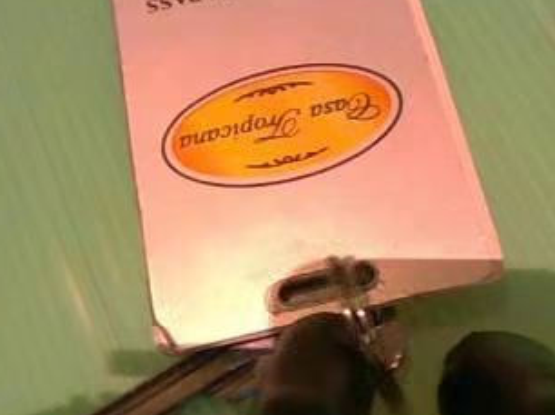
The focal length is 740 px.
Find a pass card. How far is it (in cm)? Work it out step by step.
Position in the image: (292, 115)
Edge pixels: (131, 147), (441, 71)
Apparent span = sqrt((441 - 131)^2 + (147 - 71)^2) = 319 px
Real span ≈ 5.3 cm
Depth = focal length * real span / apparent span = 740 * 5.3 / 319 = 12.3 cm
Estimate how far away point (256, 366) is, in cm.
11.0
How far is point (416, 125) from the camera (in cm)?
11.7
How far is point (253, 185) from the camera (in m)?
0.12
